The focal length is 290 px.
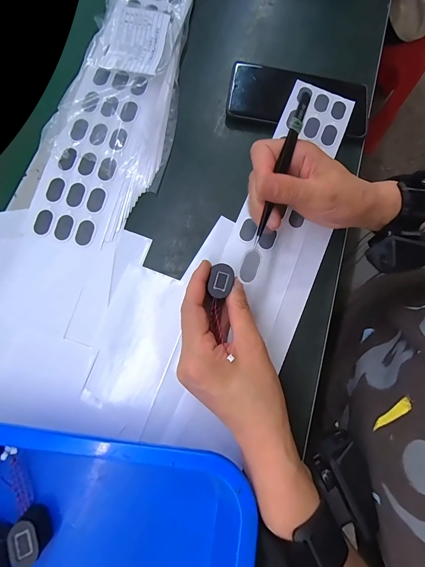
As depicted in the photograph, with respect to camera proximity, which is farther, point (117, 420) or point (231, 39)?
point (231, 39)

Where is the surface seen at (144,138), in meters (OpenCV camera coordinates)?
(-0.070, -0.153, 0.290)

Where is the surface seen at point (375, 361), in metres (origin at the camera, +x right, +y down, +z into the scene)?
(0.166, 0.076, 0.294)

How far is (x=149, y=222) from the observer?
0.301 m

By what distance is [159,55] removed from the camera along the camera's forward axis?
0.945 ft

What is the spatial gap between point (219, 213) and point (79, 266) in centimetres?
14.8

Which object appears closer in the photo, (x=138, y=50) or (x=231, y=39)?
(x=138, y=50)

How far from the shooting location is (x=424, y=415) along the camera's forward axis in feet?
0.700

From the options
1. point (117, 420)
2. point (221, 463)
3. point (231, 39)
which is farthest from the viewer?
point (231, 39)

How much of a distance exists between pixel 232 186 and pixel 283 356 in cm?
18.0

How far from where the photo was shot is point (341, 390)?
14.71 inches

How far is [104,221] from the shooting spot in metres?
0.297

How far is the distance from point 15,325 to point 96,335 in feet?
0.237

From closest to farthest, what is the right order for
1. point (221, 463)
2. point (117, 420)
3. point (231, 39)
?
point (221, 463), point (117, 420), point (231, 39)

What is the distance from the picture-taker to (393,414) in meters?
0.239

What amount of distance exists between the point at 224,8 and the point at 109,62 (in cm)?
18.1

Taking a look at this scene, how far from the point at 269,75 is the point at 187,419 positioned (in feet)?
1.208

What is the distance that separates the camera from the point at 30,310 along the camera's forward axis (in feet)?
0.962

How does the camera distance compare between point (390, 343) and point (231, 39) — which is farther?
point (231, 39)

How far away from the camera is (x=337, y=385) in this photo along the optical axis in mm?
383

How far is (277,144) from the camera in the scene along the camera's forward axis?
217 millimetres

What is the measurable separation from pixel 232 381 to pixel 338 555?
13.5cm

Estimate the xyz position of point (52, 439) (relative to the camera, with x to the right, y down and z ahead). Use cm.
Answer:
(-11.4, 10.8, 24.2)
